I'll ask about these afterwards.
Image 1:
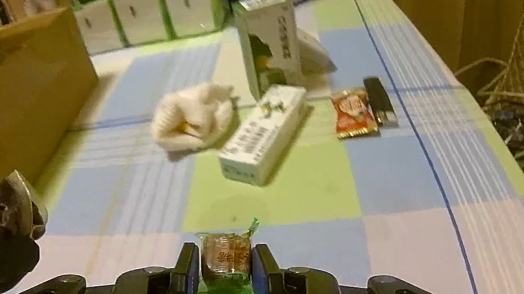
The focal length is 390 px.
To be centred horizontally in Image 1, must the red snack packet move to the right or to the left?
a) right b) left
b)

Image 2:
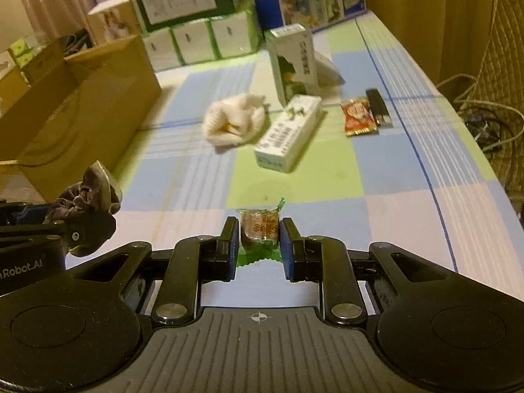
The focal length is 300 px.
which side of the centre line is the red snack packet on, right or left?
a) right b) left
a)

